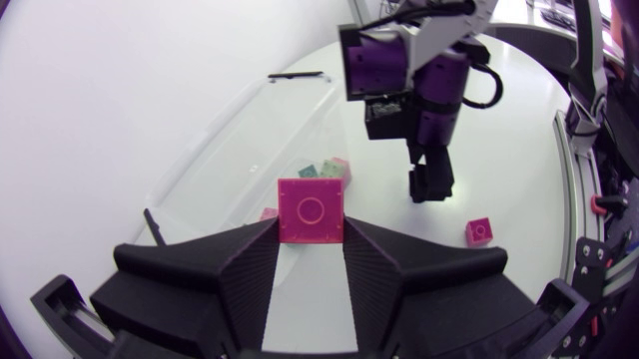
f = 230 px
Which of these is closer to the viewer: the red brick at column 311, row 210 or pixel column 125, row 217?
The red brick at column 311, row 210 is closer.
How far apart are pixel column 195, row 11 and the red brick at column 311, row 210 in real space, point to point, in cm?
roughly 71.6 centimetres
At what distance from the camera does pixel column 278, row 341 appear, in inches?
9.3 inches.
